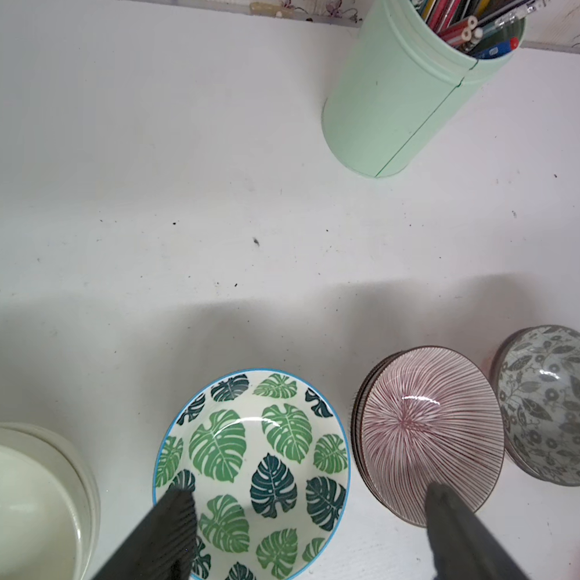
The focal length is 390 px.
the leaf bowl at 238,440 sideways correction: Left 0.053 m.
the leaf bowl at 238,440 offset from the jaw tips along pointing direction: 0.143 m.
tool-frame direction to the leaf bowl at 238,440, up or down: Down.
